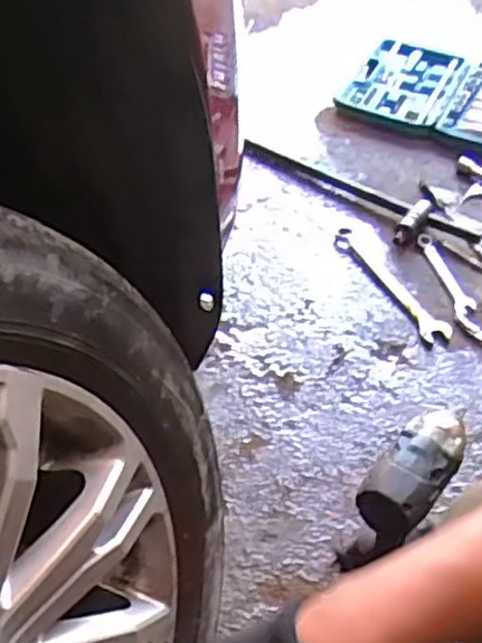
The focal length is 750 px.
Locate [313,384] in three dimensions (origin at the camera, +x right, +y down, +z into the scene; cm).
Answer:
(9.9, 8.7, 101.1)

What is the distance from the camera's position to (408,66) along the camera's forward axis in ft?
4.88

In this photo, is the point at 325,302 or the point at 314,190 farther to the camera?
the point at 314,190

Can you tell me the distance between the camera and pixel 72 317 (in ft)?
1.27

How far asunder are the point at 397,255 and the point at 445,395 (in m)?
0.26

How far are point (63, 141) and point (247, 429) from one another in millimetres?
564

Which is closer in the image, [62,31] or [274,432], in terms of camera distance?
[62,31]

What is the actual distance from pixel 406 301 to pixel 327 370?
0.598ft

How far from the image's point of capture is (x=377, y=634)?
333 mm

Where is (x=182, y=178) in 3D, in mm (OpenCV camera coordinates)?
(-34, -83, 471)

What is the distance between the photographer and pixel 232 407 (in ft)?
3.22

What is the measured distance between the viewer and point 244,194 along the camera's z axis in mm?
1273

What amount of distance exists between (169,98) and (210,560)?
0.33 m

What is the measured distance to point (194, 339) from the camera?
52.4cm

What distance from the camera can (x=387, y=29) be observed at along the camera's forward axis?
1.83 meters

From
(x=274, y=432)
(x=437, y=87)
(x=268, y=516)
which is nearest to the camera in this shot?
(x=268, y=516)

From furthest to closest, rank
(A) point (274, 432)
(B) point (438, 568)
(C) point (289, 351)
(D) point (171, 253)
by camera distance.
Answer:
(C) point (289, 351)
(A) point (274, 432)
(D) point (171, 253)
(B) point (438, 568)

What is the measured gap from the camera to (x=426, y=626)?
1.099 feet

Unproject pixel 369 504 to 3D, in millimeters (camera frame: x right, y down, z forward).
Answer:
(113, 162, 640)

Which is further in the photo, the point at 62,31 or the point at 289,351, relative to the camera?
the point at 289,351

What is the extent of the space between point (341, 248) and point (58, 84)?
807 mm

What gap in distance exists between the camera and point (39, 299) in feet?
1.20

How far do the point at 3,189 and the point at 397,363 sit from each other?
0.66 meters
